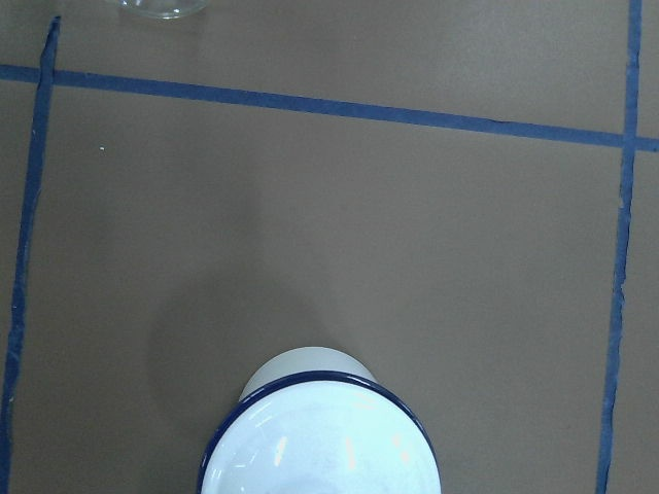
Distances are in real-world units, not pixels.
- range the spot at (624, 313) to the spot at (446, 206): 0.15 m
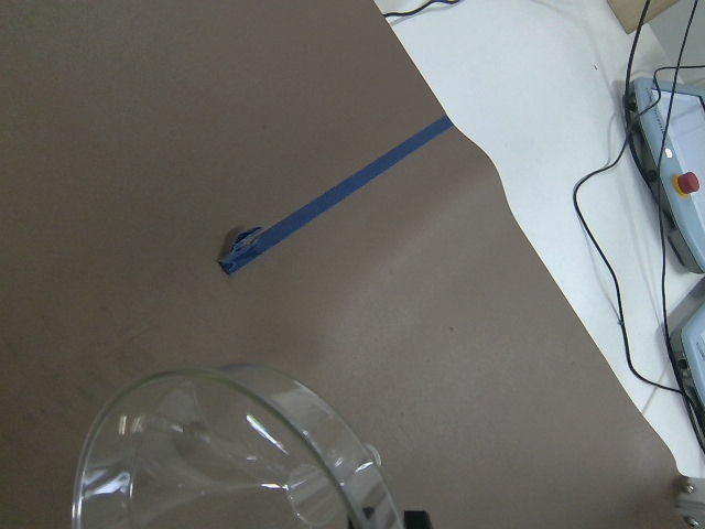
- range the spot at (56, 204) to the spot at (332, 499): 0.20 m
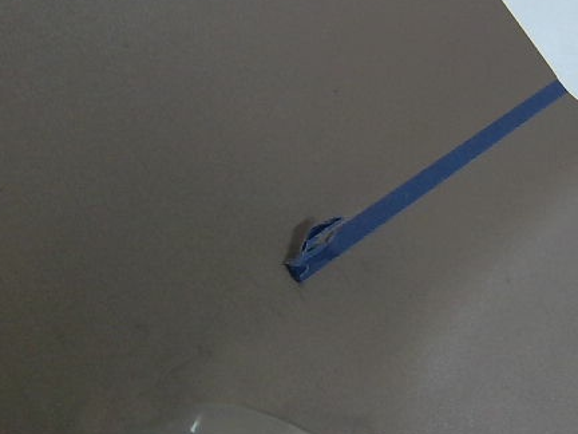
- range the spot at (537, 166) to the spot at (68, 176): 0.23 m
